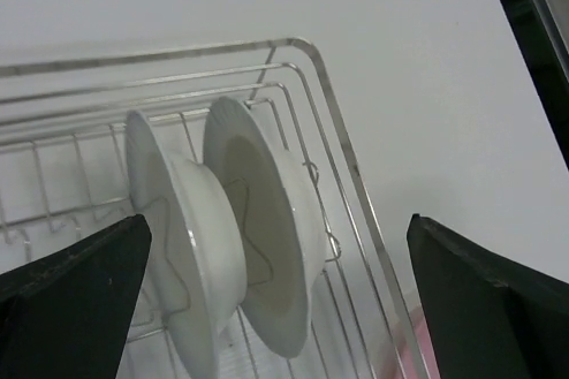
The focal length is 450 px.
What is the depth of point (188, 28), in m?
0.447
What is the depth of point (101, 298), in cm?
11.2
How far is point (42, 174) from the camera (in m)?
0.361
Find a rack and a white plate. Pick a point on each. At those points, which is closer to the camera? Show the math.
Rack: at (24, 154), depth ≈ 36.3 cm
White plate: at (196, 270), depth ≈ 21.5 cm
Comparison: 21.5 < 36.3
Closer: white plate
